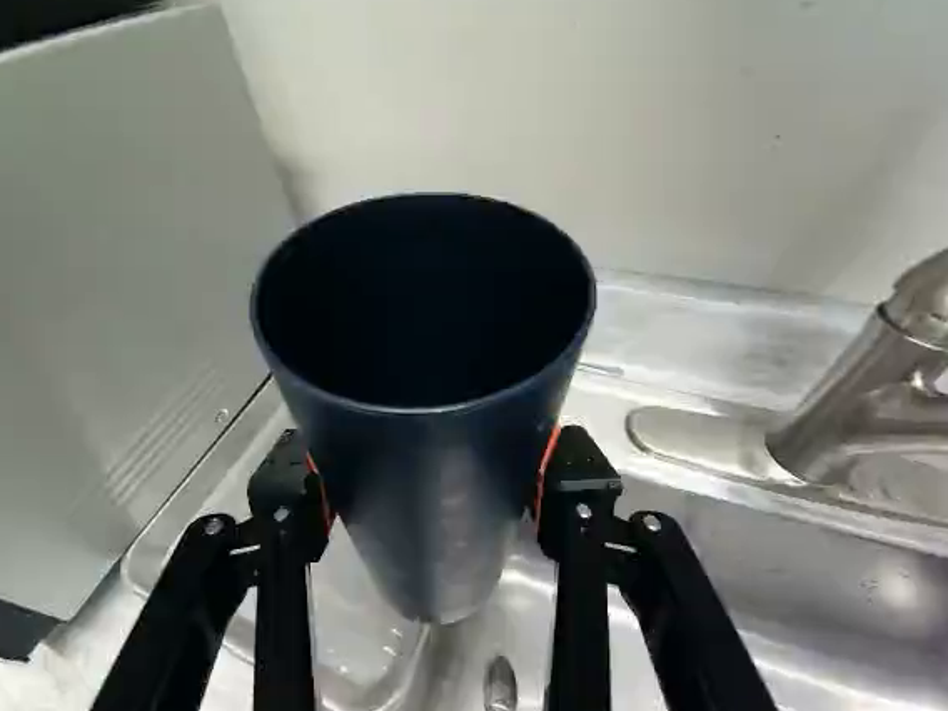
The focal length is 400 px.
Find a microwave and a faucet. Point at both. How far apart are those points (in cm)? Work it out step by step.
Microwave: at (64, 289), depth ~ 23.0 cm
Faucet: at (862, 398), depth ~ 25.0 cm
Offset in the image plane ~ 49.7 cm
Depth offset = 25.0 - 23.0 = 2.0 cm
Distance = sqrt(offset in the image plane**2 + depth offset**2) = sqrt(49.7**2 + 2.0**2) = 49.7 cm
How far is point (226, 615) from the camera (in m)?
0.116
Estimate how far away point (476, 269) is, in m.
0.123
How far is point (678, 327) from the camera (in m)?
0.378
